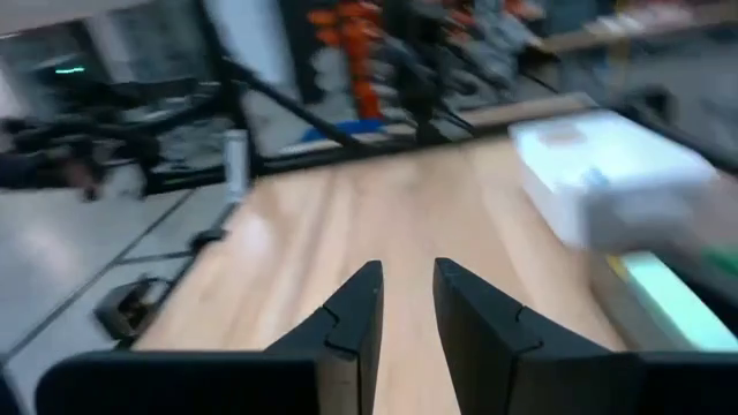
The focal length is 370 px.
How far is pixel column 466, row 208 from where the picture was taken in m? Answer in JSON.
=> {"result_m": 0.525}
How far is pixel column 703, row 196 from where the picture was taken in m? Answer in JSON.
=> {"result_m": 0.333}
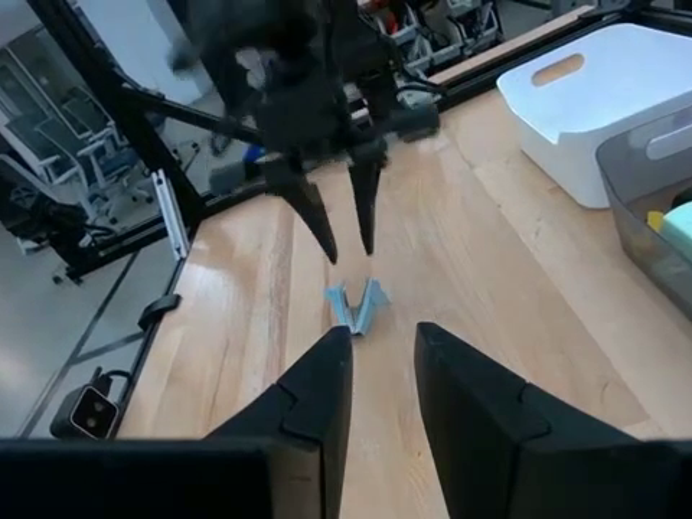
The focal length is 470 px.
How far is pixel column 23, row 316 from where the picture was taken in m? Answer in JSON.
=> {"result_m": 3.229}
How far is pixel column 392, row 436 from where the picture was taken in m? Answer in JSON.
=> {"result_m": 0.316}
